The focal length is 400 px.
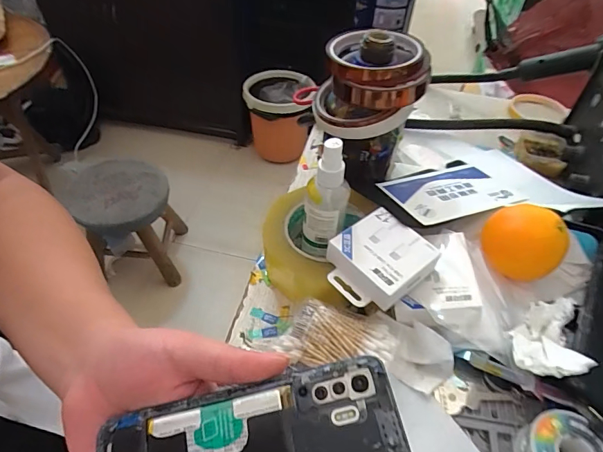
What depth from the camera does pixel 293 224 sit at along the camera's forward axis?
1.335 ft

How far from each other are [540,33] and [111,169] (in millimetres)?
1067

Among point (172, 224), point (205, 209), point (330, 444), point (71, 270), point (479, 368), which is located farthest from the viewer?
point (205, 209)

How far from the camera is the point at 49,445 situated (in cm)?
32.3

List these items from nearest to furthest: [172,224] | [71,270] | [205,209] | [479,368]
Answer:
1. [71,270]
2. [479,368]
3. [172,224]
4. [205,209]

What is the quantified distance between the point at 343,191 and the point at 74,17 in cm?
154.1

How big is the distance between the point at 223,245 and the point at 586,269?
3.847 feet

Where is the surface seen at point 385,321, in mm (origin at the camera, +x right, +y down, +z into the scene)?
(72, 82, 341)

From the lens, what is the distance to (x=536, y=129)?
0.521m

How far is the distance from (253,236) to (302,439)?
1.220 m

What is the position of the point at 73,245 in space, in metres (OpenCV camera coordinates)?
(-0.182, 0.015, 0.318)

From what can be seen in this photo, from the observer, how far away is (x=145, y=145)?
5.822ft

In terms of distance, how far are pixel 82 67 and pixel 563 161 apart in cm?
140.3

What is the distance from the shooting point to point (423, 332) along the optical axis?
1.069ft

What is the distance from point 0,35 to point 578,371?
55.01 inches

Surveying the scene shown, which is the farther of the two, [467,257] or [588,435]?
[467,257]

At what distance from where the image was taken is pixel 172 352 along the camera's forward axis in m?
0.221

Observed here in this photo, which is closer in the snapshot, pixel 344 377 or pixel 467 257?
pixel 344 377

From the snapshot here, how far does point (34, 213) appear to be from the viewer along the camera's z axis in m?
0.327

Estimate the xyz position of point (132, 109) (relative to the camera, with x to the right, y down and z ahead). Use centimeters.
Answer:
(-74.1, -51.2, 174.4)

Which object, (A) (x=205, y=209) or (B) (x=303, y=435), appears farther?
(A) (x=205, y=209)

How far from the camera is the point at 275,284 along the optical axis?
15.24 inches

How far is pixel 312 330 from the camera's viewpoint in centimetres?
33.2
